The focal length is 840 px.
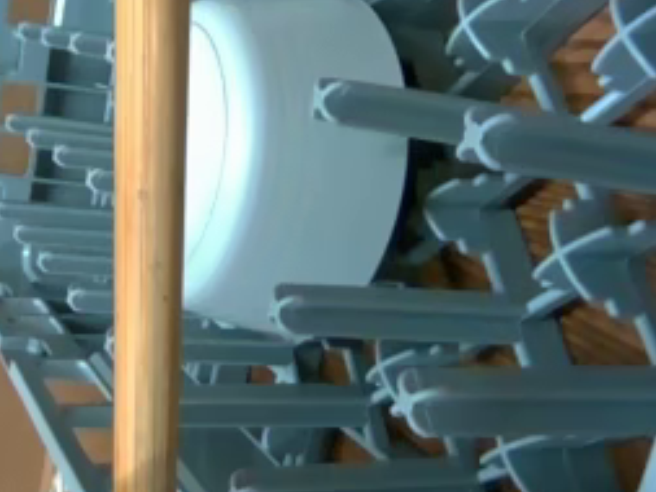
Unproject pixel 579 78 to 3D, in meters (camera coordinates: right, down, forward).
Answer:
(0.068, -0.047, 0.255)

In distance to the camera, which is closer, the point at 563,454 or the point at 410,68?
the point at 563,454

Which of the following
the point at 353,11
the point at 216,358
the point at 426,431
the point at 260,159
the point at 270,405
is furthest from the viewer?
the point at 216,358

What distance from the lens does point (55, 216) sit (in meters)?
0.481

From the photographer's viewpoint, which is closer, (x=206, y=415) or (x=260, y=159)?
(x=260, y=159)

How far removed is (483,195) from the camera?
0.266 metres

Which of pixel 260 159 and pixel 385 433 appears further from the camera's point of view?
pixel 385 433

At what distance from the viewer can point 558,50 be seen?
26.0 centimetres

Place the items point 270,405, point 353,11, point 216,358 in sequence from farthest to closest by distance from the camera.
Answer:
point 216,358 > point 270,405 > point 353,11

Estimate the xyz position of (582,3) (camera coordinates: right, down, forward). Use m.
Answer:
(0.067, -0.066, 0.251)

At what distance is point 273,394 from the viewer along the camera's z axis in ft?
0.958

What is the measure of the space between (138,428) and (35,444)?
583mm

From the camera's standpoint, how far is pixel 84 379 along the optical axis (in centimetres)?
40.5

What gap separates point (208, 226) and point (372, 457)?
0.118 metres

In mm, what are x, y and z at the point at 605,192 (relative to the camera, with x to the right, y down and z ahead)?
(70, -14, 241)

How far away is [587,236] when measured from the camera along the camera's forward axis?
0.724ft

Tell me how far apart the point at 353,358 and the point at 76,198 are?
29.4 centimetres

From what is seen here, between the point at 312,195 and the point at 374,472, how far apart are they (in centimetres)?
8.3

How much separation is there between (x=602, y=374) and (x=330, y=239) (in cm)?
7.9

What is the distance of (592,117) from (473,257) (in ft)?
0.189

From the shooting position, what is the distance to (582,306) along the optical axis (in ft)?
0.830

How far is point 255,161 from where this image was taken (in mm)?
231

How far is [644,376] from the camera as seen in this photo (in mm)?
206
